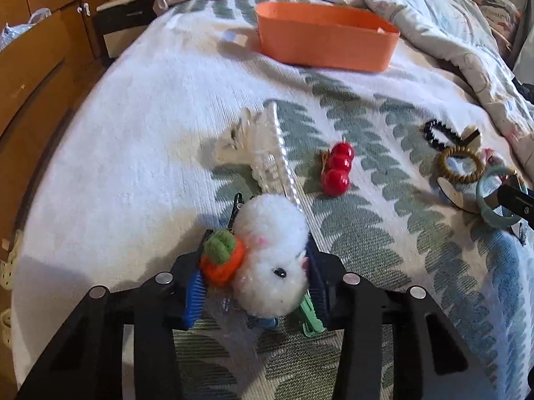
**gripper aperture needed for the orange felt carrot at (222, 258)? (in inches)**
My estimate is 0.6 inches.

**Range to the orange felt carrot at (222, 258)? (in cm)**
Depth: 8.2 centimeters.

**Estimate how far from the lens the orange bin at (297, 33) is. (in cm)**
About 23.1 centimeters from the camera.

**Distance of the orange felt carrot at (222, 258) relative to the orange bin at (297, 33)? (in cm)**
It's about 25.8 centimeters.

